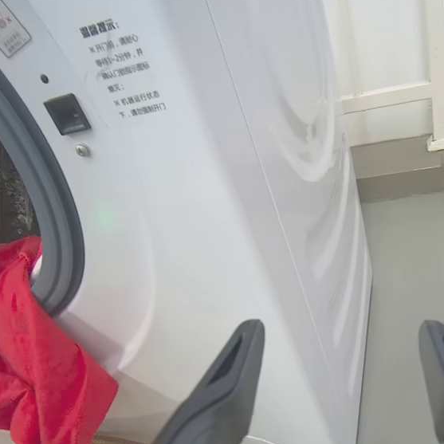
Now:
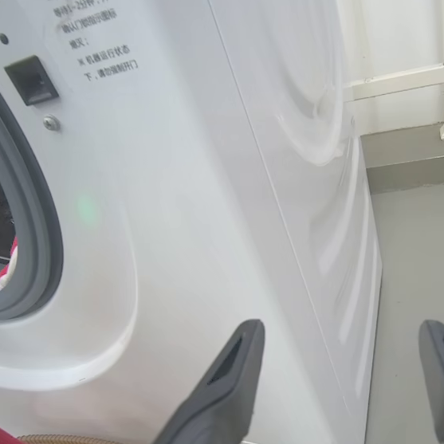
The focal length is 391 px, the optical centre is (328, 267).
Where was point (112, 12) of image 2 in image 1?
[146, 64]
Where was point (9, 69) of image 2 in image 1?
[47, 104]
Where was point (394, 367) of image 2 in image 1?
[384, 368]
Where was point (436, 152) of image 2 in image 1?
[423, 164]
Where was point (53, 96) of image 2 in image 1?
[86, 128]
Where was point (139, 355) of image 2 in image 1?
[151, 356]
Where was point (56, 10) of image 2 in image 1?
[98, 61]
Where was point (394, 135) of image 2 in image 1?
[384, 147]
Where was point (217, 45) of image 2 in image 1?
[229, 85]
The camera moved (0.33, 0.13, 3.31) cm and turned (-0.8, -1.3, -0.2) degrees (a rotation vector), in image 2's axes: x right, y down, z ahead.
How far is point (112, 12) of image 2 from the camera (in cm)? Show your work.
Match in image 1: (146, 64)
Lens distortion: too large to triangulate
Estimated depth: about 15.3 cm
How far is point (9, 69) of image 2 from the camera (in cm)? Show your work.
Match in image 1: (47, 104)
Lens distortion: too large to triangulate
Estimated depth: about 18.9 cm
